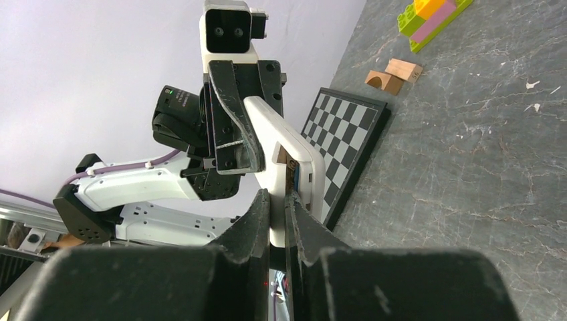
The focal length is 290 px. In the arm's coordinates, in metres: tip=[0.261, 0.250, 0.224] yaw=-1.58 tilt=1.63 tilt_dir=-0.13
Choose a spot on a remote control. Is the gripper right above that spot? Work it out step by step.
Remote control: pixel (277, 130)
Where the gripper would land: (538, 278)
Error right in the image ≈ 0.014 m (measured parallel to the ground, though from here the point appears left of the landing spot)
Error up in the image ≈ 0.034 m
Image right, in the arm's axes = (cos(yaw), sin(yaw)) = (cos(-1.58), sin(-1.58)) = (-0.009, -1.000)
Image up, in the arm's axes = (-sin(yaw), cos(yaw)) = (1.000, -0.009)
Move = error right * image right + error up * image up = 0.014 * (-0.009, -1.000) + 0.034 * (1.000, -0.009) = (0.034, -0.014) m
New position = tip + move = (0.261, 0.250) + (0.034, -0.014) = (0.295, 0.236) m
Length of the move = sqrt(0.034^2 + (-0.014)^2) = 0.037 m
Lined up (within 0.02 m)? 0.037 >= 0.02, so no
